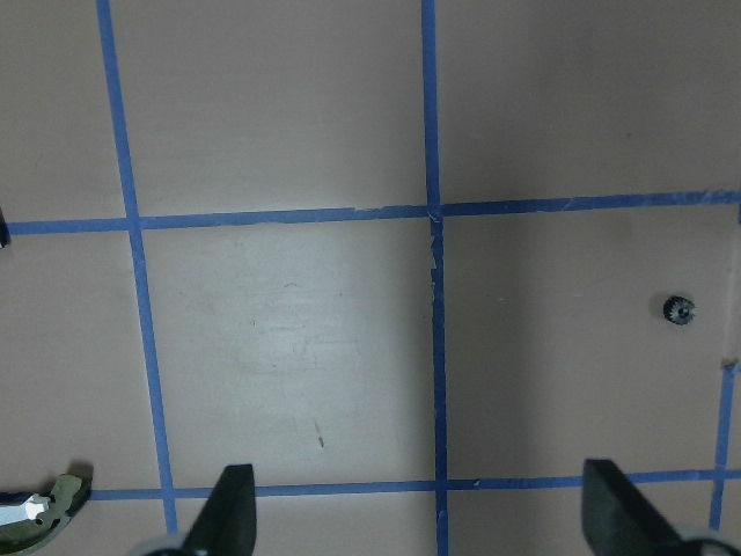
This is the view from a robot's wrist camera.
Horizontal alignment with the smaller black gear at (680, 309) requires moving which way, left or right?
I'm going with right.
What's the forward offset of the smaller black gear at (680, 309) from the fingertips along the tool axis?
27.3 cm forward.
